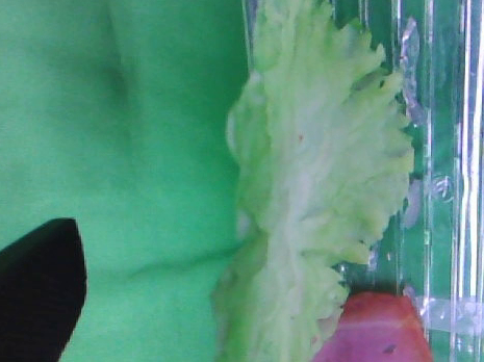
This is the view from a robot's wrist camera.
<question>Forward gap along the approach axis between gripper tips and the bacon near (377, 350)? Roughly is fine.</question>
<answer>5 cm along the approach axis.</answer>
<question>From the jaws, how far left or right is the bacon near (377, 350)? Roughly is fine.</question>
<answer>4 cm to the right.</answer>
